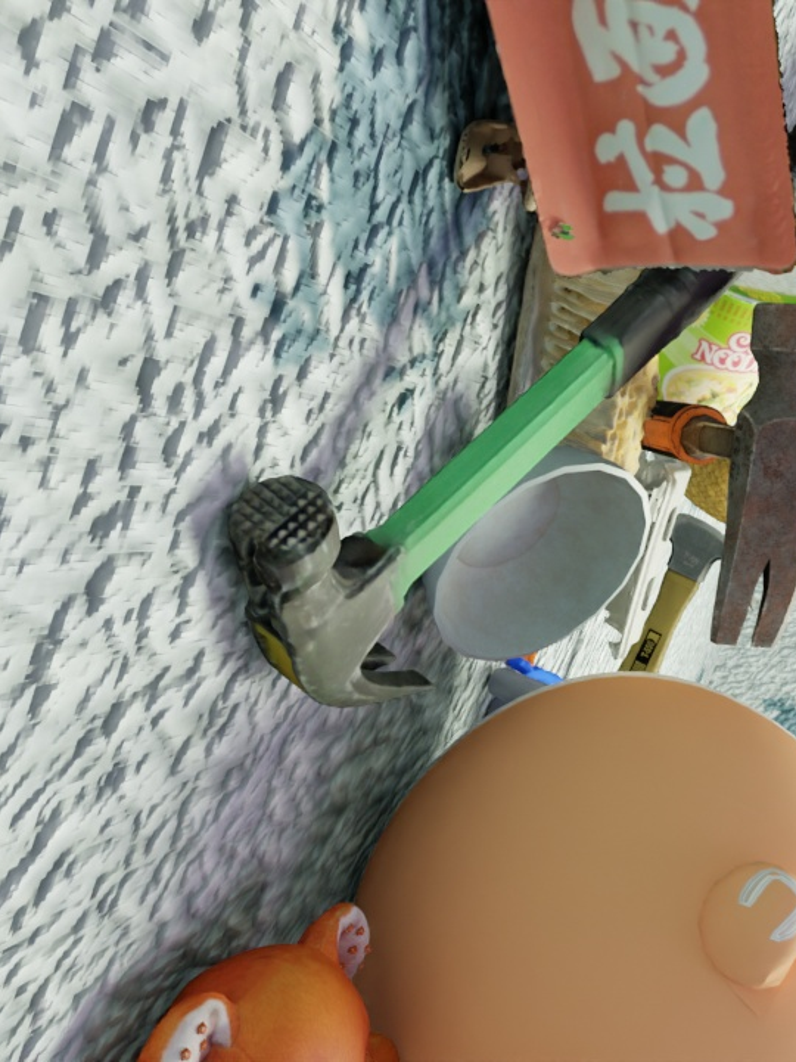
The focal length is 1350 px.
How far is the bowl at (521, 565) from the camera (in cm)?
58.2
